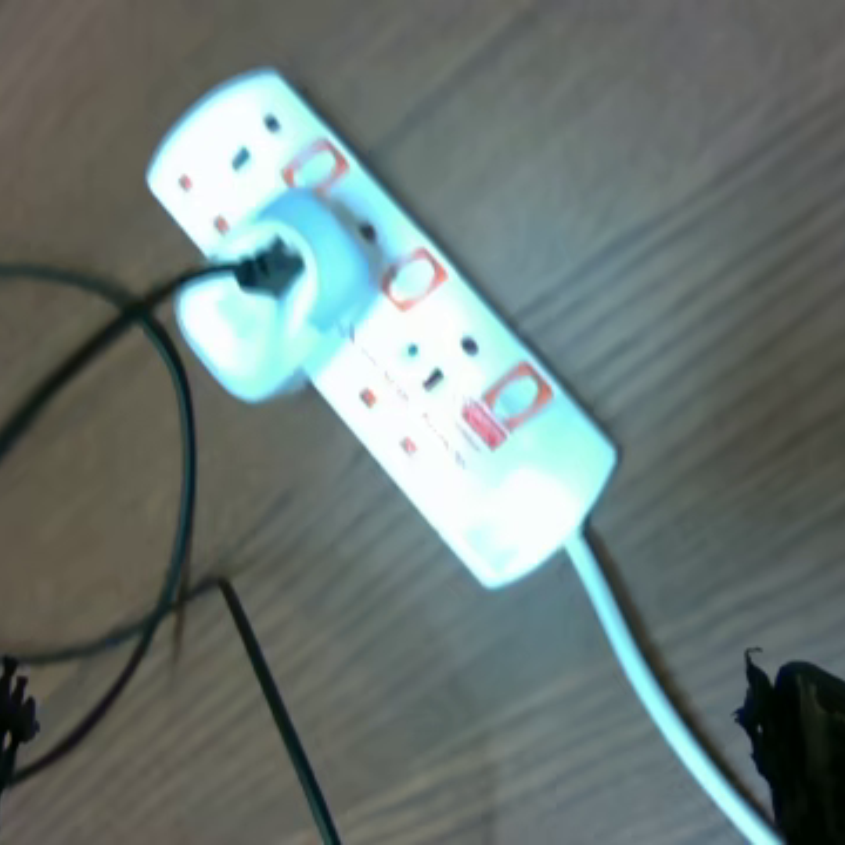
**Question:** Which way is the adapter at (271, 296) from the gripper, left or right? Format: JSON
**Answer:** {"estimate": "left"}

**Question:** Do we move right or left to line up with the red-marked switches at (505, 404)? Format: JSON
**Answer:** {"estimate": "right"}

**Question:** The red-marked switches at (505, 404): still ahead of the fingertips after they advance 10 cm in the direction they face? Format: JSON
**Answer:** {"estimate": true}

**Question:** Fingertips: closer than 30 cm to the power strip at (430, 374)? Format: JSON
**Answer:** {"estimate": true}

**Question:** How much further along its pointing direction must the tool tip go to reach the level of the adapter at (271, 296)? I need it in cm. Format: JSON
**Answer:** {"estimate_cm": 16.5}

